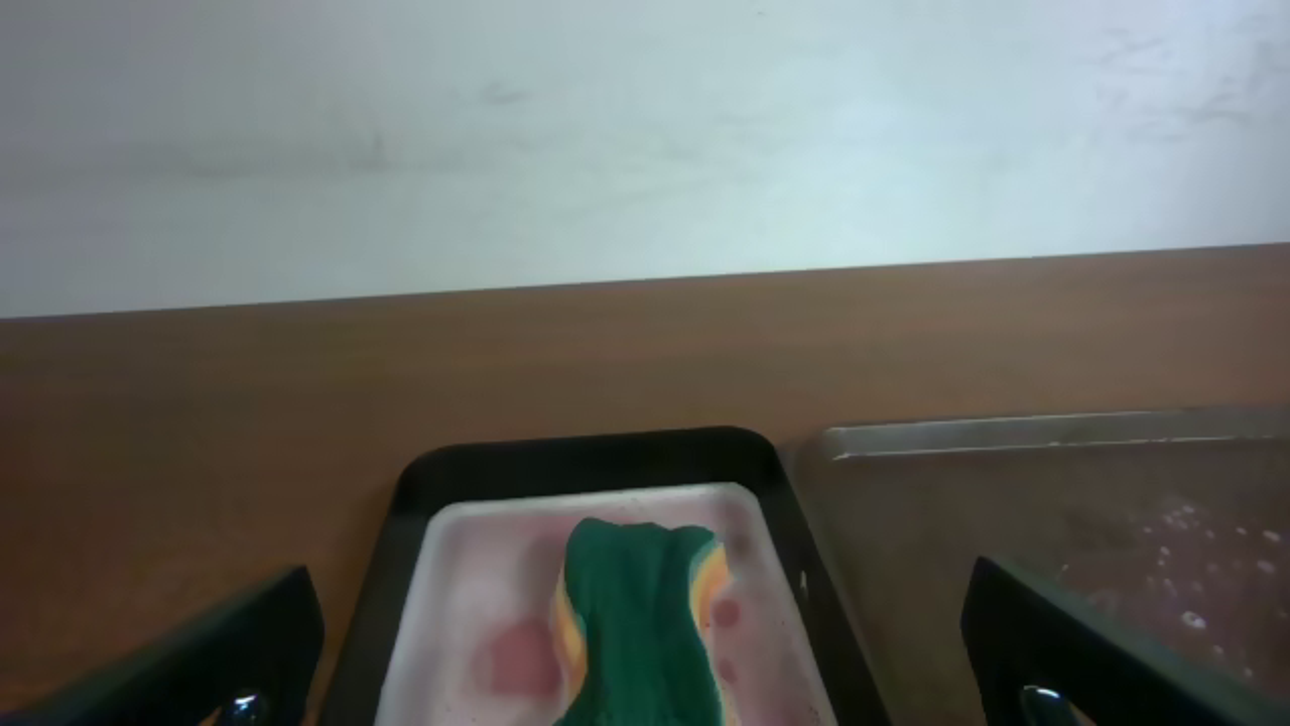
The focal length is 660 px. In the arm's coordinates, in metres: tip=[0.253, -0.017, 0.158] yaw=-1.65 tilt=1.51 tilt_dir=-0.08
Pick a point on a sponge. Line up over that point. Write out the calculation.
Sponge: at (648, 573)
Spot straight below the gripper: below the image
Error right in the image ≈ -0.001 m
Error up in the image ≈ 0.127 m
Image right, in the arm's axes = (cos(yaw), sin(yaw)) = (cos(-1.65), sin(-1.65)) = (-0.079, -0.997)
Image up, in the arm's axes = (-sin(yaw), cos(yaw)) = (0.997, -0.079)
Move = error right * image right + error up * image up = -0.001 * (-0.079, -0.997) + 0.127 * (0.997, -0.079) = (0.127, -0.009) m
Goal = tip + move = (0.253, -0.017) + (0.127, -0.009) = (0.380, -0.026) m
Length of the move = sqrt(0.127^2 + (-0.009)^2) = 0.127 m
Lined up already (within 0.02 m)? 0.127 >= 0.02, so no
